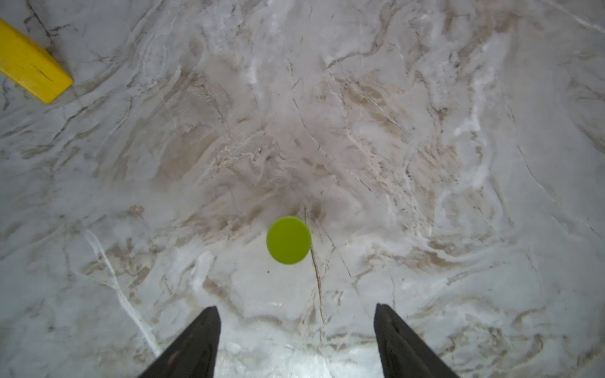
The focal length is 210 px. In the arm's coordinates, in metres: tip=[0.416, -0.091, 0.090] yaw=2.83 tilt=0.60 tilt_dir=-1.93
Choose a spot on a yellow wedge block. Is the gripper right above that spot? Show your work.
Yellow wedge block: pixel (53, 79)
Spot straight below the gripper: (294, 280)
Error right in the picture ≈ -0.200 m
Error up in the picture ≈ 0.156 m
Picture right, in the arm's axes = (cos(yaw), sin(yaw)) = (cos(2.83), sin(2.83)) = (-0.952, 0.307)
Picture up, in the arm's axes = (-sin(yaw), cos(yaw)) = (-0.307, -0.952)
Move = error right * picture right + error up * picture up = -0.200 * (-0.952, 0.307) + 0.156 * (-0.307, -0.952) = (0.143, -0.210) m
Goal = tip + move = (0.416, -0.091) + (0.143, -0.210) = (0.559, -0.301) m
Distance to move = sqrt(0.143^2 + (-0.210)^2) = 0.254 m
Lined up (within 0.02 m)? 0.254 >= 0.02, so no
